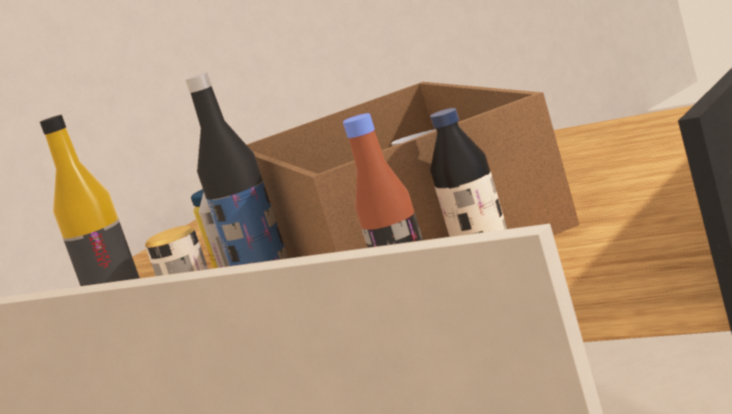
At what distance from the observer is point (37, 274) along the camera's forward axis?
3.997 meters

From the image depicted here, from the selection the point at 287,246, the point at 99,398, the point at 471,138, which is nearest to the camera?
the point at 99,398

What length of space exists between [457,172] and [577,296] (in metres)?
0.204

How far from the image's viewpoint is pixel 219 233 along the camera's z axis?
65.23 inches

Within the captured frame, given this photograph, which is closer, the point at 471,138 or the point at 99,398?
the point at 99,398

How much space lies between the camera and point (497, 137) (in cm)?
154.0

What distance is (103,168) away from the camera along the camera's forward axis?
13.671 feet

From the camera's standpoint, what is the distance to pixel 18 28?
3985 millimetres

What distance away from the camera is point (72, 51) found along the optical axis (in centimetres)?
410.9

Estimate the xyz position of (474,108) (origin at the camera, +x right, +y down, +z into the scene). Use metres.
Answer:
(0.145, -0.132, 1.749)

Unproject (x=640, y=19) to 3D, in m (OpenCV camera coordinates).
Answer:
(1.293, -0.886, 6.162)

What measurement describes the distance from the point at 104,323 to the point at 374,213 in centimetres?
38.2

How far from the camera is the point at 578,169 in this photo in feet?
6.079

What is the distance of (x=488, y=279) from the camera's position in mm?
889

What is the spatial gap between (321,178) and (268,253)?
20.9 cm

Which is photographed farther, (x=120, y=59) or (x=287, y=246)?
(x=120, y=59)

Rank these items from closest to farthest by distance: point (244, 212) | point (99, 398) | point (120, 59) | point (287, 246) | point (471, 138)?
point (99, 398) < point (471, 138) < point (244, 212) < point (287, 246) < point (120, 59)

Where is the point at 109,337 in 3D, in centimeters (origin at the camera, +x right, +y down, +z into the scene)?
(-21.5, 11.0, 109.4)

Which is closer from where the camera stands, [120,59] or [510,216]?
[510,216]

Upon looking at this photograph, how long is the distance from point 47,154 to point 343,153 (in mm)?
2346

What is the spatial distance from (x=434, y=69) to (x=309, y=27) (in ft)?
2.157

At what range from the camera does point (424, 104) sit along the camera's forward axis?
75.70 inches

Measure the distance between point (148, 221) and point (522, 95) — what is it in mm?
2840
